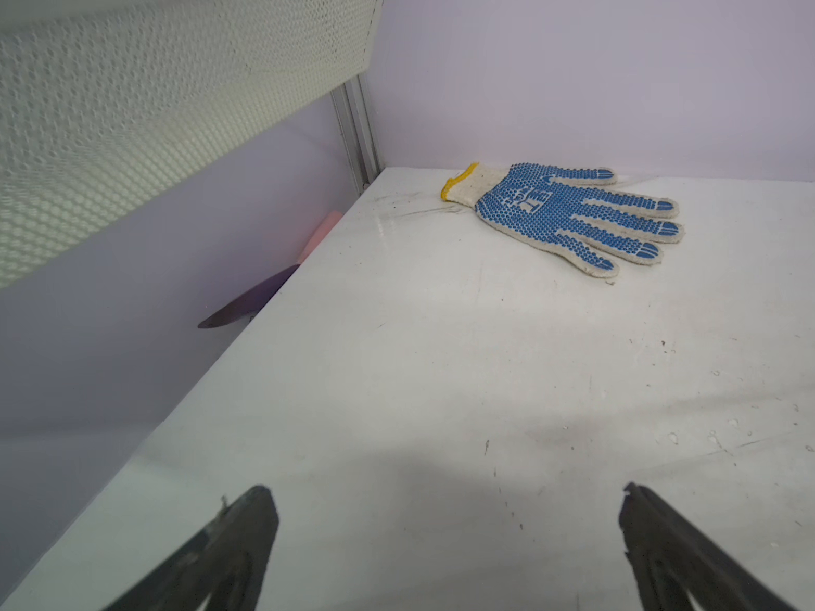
Expressed in the hand's own frame, the displacement to the blue-dotted glove is 90 millimetres right, 16 millimetres up and 288 millimetres forward.
